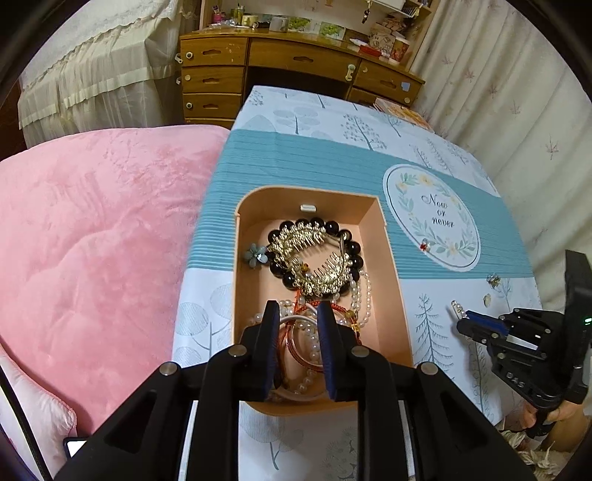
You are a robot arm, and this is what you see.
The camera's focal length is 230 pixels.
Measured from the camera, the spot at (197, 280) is 18.9 cm away.
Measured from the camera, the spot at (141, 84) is 67.0 cm away.
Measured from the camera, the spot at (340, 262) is 20.3 cm away.
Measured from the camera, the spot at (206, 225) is 21.8 cm away.
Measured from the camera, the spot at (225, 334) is 17.2 cm away.
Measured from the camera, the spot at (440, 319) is 21.2 cm away.
